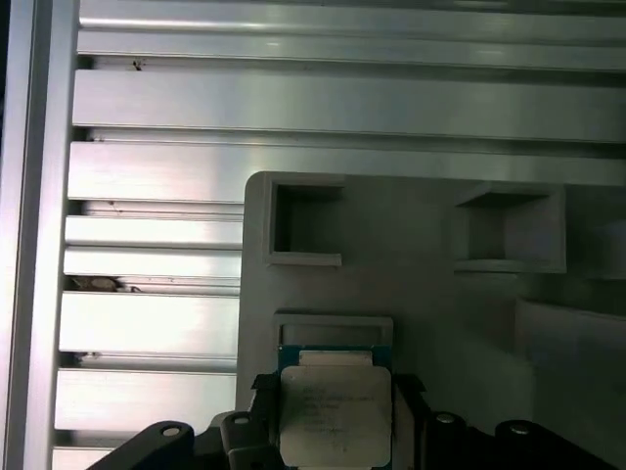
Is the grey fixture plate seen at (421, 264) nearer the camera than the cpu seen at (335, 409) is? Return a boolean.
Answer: false
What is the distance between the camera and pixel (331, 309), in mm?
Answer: about 195 millimeters
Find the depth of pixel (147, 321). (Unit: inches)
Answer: about 7.9 inches
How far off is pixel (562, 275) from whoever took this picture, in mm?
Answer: about 198 millimeters
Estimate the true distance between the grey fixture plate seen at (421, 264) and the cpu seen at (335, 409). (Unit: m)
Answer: about 0.088 meters
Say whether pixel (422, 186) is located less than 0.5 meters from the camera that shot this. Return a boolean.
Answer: true
